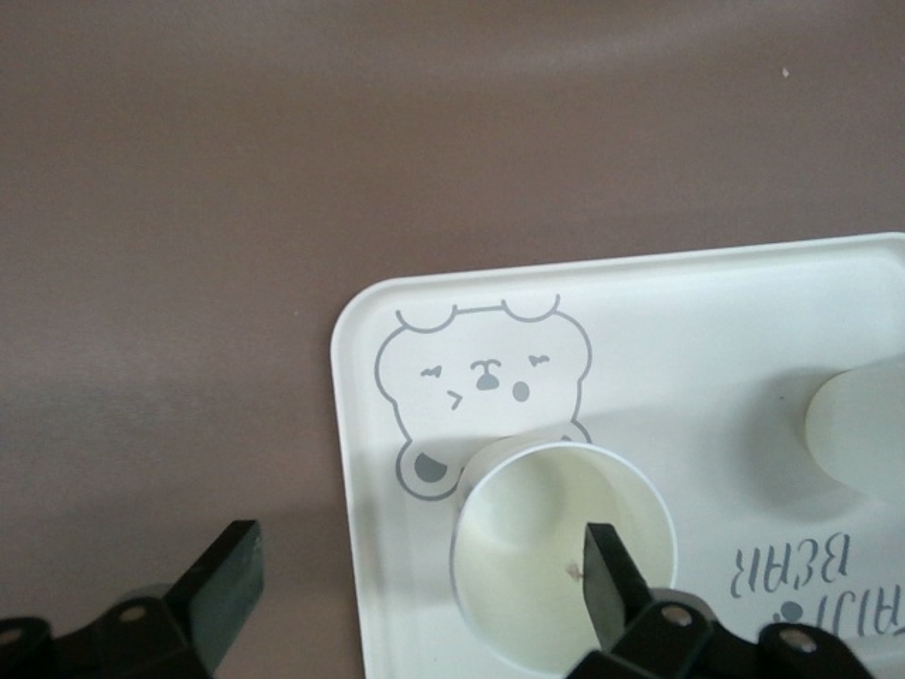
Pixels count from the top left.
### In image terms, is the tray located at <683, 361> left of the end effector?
no

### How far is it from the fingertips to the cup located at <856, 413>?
20.9 cm

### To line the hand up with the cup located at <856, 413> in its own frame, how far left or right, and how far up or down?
right: 19.0 cm; up: 2.4 cm

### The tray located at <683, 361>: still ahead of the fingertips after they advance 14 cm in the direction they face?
no

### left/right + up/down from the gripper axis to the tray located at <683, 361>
right: 12.2 cm; up: 4.5 cm

